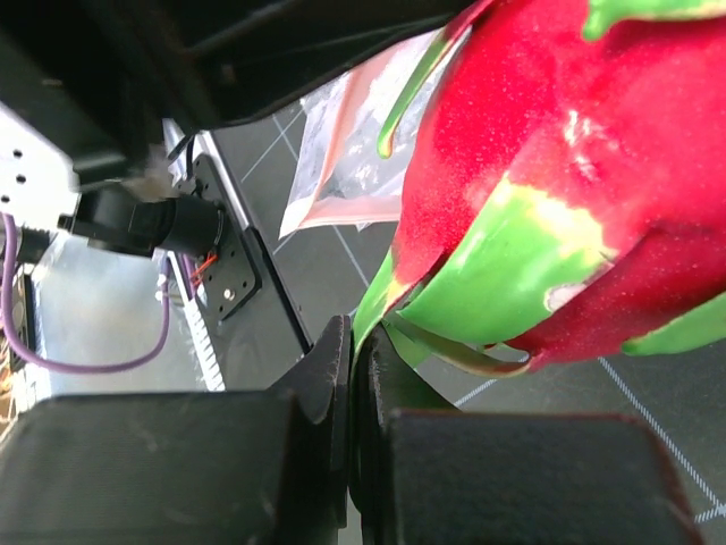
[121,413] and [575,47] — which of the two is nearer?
[121,413]

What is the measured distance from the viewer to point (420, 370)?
320 millimetres

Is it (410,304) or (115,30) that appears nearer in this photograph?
(115,30)

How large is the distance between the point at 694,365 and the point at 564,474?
0.840 ft

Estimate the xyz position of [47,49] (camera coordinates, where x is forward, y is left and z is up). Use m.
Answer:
(0.065, 0.047, 0.033)

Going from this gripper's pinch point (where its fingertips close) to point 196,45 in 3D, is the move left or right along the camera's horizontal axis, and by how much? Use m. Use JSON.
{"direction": "left", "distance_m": 0.028}

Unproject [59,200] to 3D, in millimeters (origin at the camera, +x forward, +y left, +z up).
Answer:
(339, 235, 55)

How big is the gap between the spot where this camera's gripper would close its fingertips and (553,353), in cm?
7.0

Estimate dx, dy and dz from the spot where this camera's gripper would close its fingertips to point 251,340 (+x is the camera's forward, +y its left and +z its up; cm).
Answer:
(27.4, 10.5, -4.7)

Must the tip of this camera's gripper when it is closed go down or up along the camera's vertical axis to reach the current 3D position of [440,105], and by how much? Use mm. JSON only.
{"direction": "up", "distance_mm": 52}

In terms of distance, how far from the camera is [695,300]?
7.6 cm

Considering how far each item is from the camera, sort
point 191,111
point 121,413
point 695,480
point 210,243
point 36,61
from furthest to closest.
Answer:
point 210,243 > point 695,480 > point 191,111 > point 36,61 > point 121,413

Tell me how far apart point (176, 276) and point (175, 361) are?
9.8 cm

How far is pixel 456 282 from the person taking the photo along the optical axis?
8.4cm

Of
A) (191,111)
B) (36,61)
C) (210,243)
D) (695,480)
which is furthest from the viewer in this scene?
(210,243)

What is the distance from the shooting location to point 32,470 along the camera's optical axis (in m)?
0.030

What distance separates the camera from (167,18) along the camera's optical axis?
73mm

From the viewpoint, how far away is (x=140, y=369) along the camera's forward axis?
0.531 metres

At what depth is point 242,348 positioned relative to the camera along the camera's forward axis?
42.9 centimetres

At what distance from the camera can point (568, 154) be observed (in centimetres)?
6.9

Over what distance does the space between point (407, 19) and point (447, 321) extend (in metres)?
0.072

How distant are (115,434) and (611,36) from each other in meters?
0.083

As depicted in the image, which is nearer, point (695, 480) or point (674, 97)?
point (674, 97)

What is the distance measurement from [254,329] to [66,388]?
0.412 m

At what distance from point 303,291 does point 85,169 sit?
0.318m

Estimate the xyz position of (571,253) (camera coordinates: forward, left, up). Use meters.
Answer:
(0.070, -0.033, 0.003)

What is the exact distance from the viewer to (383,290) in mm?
112
